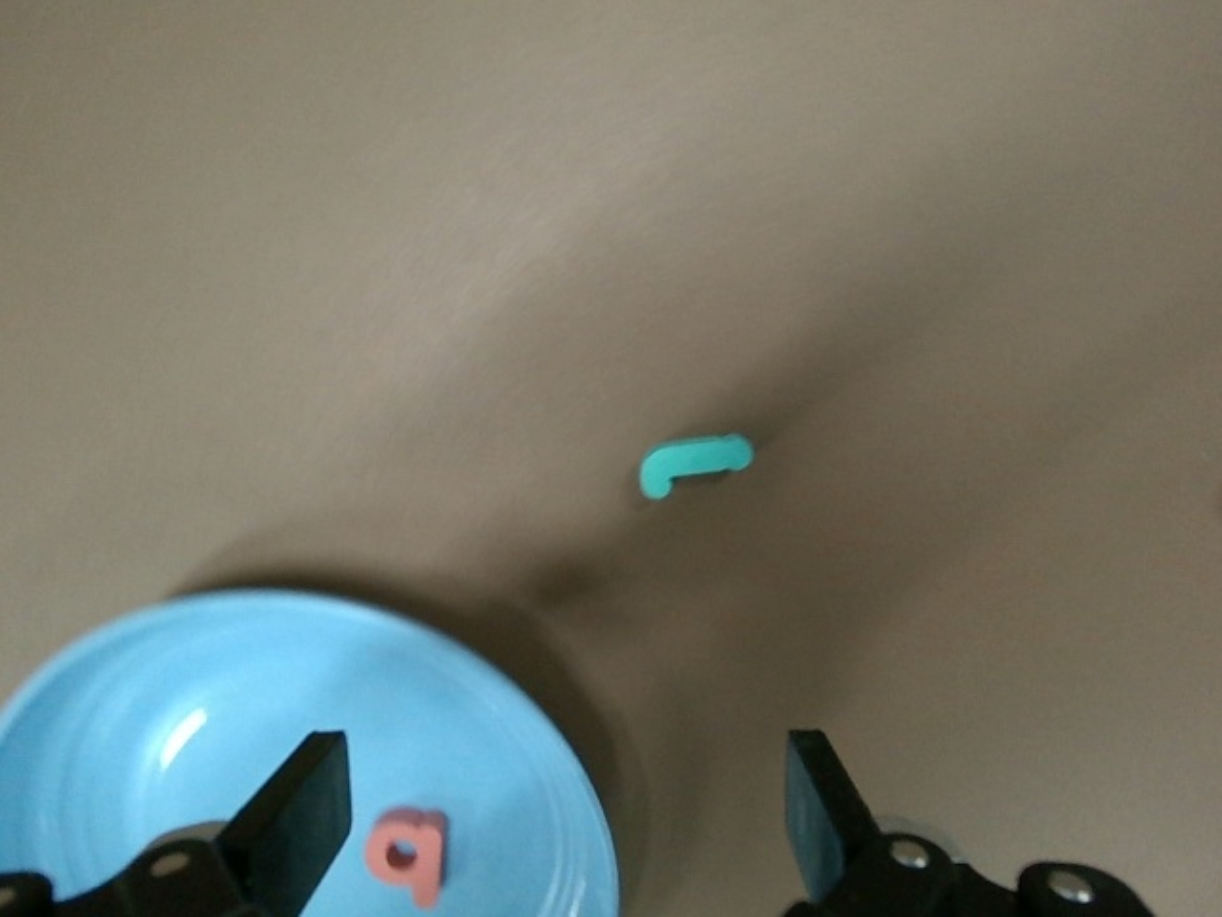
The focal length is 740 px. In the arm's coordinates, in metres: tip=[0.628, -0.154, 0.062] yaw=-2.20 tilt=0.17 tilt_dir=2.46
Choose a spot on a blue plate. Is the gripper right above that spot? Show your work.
Blue plate: pixel (117, 669)
Spot straight below the gripper: (584, 613)
Gap right in the image ≈ -0.138 m
Gap up in the image ≈ -0.008 m
Image right, in the arm's axes = (cos(yaw), sin(yaw)) = (cos(-2.20), sin(-2.20)) = (-0.589, -0.808)
Image up, in the arm's axes = (-sin(yaw), cos(yaw)) = (0.808, -0.589)
Move = gap right * image right + gap up * image up = -0.138 * (-0.589, -0.808) + (-0.008) * (0.808, -0.589) = (0.075, 0.116) m
New position = tip + move = (0.628, -0.154) + (0.075, 0.116) = (0.703, -0.038) m
Distance to move = sqrt(0.075^2 + 0.116^2) = 0.138 m
Lined up (within 0.02 m)? 0.138 >= 0.02, so no
